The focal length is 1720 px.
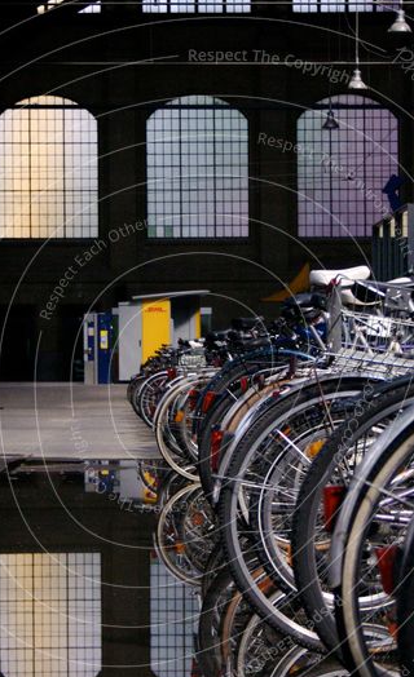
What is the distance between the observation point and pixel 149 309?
131 ft

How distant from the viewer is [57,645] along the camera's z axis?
572 cm

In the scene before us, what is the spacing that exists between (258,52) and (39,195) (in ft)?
24.9

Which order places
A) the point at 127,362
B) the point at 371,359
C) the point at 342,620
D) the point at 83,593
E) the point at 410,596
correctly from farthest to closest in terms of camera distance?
the point at 127,362
the point at 83,593
the point at 371,359
the point at 342,620
the point at 410,596

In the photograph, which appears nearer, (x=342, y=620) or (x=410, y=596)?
(x=410, y=596)

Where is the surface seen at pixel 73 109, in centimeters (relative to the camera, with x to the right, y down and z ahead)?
(-372, -637, 4794)

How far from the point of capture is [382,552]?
12.6 feet

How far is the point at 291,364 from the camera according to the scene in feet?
21.6

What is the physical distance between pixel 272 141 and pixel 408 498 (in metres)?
43.1

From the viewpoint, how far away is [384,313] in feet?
21.7

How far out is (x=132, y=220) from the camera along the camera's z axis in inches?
1861

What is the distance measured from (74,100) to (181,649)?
4254cm

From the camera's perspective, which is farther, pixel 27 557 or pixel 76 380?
pixel 76 380

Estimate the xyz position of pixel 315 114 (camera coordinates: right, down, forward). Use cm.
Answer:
(293, -609, 4689)

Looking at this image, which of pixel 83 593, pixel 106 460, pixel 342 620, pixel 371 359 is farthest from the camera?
pixel 106 460

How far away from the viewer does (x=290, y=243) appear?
46.9 metres

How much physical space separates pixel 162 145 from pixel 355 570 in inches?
1741

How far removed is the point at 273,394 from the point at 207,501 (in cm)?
382

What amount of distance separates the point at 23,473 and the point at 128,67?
115 ft

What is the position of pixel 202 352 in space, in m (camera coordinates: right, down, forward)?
(-0.04, 0.12, 15.34)

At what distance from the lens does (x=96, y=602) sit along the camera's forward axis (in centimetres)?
668

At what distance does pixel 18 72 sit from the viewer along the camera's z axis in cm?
4551

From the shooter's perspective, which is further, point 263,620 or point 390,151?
point 390,151
